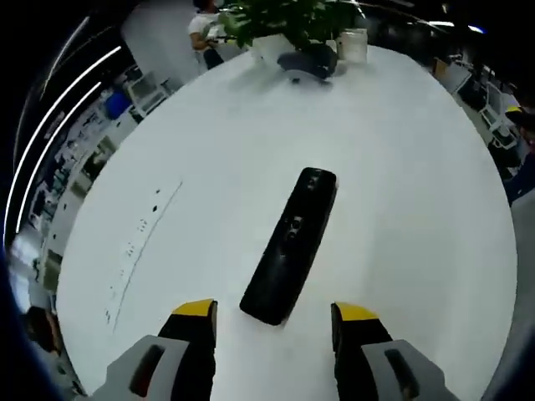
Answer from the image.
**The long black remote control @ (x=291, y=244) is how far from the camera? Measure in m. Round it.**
0.15

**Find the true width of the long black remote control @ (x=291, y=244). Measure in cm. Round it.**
4

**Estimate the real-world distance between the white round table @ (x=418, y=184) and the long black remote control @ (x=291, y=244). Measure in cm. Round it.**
17

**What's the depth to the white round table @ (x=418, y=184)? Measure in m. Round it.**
0.16

